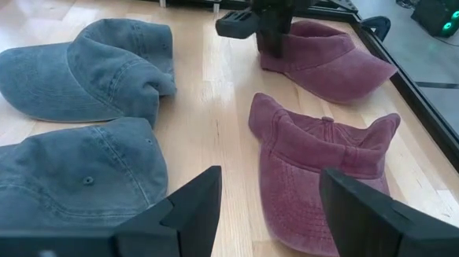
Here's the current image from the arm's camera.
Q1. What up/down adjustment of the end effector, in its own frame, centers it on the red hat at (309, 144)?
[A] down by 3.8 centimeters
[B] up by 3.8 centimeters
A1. A

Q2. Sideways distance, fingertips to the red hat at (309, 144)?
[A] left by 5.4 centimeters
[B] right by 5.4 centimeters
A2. B

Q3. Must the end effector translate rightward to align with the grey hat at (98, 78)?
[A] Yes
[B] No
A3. B

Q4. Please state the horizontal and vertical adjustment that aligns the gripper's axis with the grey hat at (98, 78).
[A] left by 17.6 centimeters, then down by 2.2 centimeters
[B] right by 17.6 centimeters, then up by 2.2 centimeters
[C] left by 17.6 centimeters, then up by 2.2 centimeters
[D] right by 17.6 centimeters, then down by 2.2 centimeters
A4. C

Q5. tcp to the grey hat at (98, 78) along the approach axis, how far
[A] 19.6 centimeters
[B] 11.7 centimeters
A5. A

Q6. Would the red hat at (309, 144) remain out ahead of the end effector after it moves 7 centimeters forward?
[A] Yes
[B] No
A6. A

